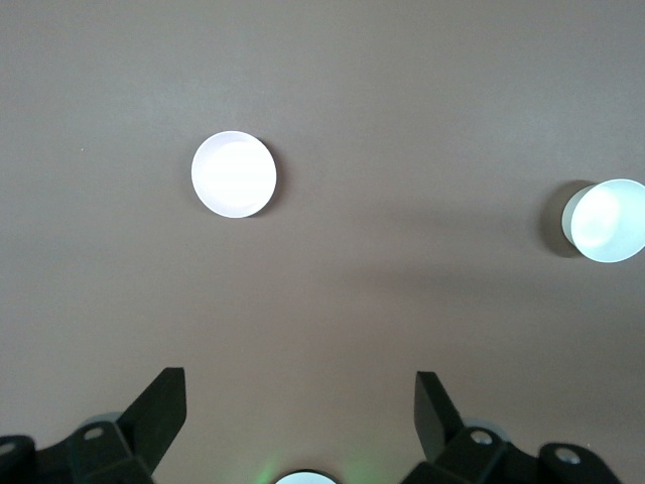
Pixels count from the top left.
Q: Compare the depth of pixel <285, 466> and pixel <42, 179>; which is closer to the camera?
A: Pixel <42, 179>
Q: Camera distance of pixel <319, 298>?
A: 62.8 cm
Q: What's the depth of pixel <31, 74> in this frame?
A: 56.5 cm
